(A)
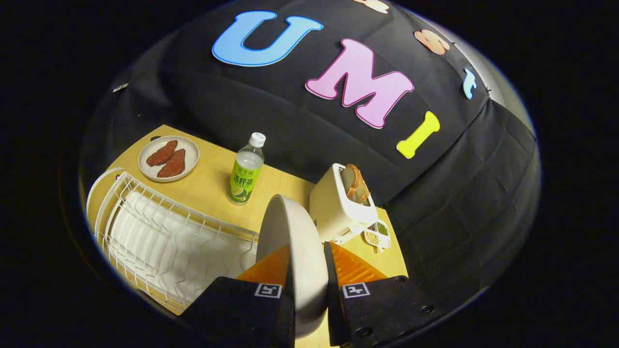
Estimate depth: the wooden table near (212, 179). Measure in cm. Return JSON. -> {"result_cm": 36.6}
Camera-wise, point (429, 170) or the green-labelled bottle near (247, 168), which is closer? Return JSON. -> {"result": "green-labelled bottle near (247, 168)"}
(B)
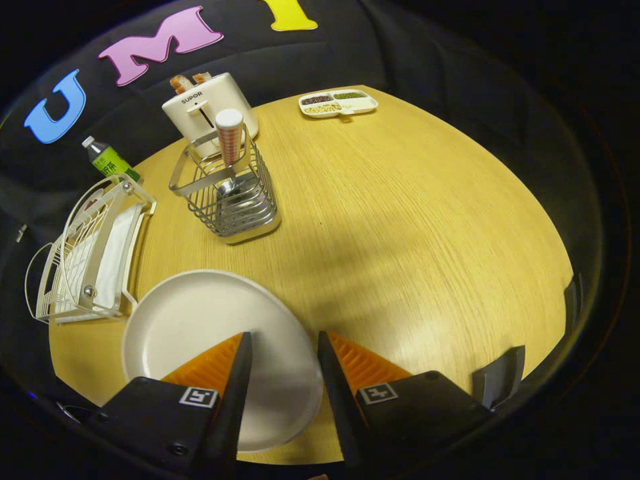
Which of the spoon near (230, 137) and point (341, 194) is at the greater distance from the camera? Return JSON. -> {"result": "point (341, 194)"}
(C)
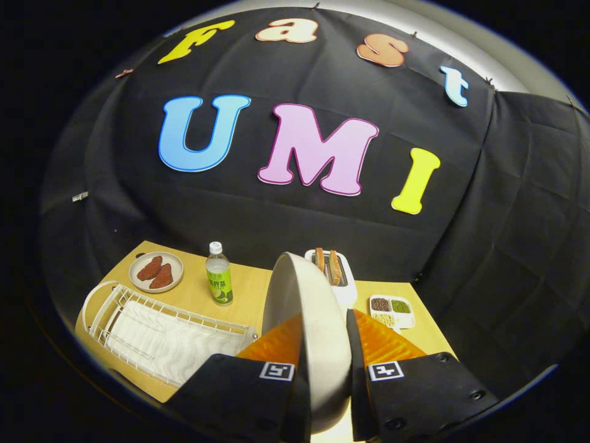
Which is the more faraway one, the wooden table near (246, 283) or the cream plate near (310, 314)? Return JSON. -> {"result": "wooden table"}
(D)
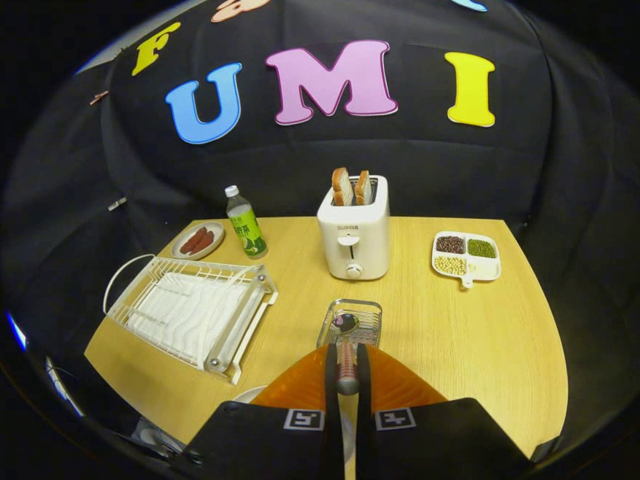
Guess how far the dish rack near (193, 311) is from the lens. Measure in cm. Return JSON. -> {"result_cm": 45.3}
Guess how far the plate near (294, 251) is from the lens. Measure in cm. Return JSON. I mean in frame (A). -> {"result_cm": 9.7}
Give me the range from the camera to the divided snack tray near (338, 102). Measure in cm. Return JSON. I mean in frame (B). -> {"result_cm": 34.0}
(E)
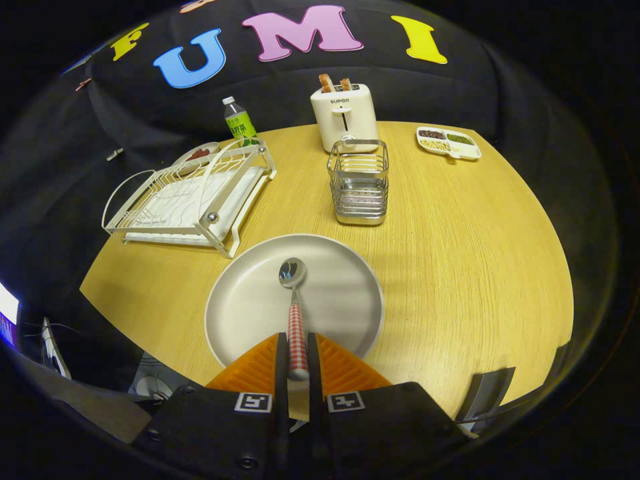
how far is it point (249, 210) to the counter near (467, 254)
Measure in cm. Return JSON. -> {"result_cm": 35.9}
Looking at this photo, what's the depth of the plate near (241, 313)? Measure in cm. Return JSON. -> {"result_cm": 24.1}
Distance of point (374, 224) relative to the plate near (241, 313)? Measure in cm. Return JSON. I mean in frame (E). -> {"result_cm": 22.0}
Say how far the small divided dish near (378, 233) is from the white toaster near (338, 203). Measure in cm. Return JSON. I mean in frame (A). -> {"result_cm": 31.7}
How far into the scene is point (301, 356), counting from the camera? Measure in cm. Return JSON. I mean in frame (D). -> {"result_cm": 34.3}
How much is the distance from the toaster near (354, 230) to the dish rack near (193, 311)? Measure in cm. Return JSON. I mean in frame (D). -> {"result_cm": 39.4}
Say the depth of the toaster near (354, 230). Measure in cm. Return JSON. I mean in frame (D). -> {"result_cm": 38.6}
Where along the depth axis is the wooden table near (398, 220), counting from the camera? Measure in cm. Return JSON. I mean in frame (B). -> {"result_cm": 19.8}
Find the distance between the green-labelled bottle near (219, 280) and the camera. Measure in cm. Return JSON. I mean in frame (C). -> {"result_cm": 42.4}
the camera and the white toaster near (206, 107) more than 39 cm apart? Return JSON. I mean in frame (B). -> {"result": false}
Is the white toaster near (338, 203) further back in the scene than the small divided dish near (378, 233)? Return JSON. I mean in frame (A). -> {"result": false}
